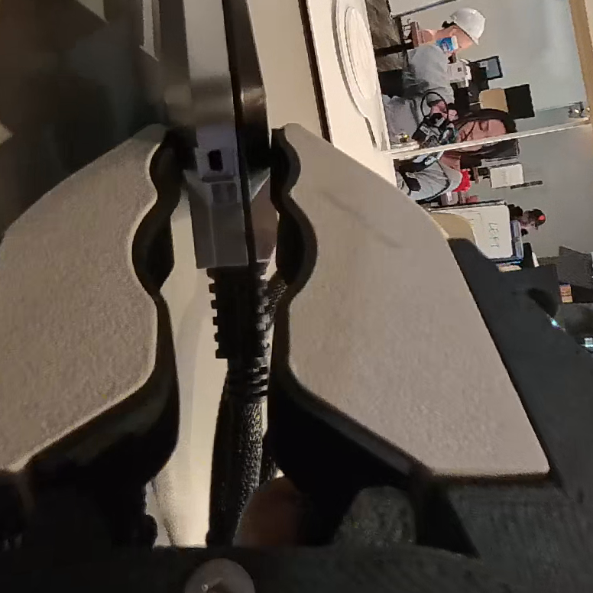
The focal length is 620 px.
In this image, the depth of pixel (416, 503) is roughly 7.0cm.
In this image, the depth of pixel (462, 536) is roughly 6.6cm.
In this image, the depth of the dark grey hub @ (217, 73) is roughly 10.5cm.
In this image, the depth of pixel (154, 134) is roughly 11.4cm.
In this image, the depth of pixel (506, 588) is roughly 5.9cm.
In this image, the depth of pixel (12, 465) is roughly 6.5cm.
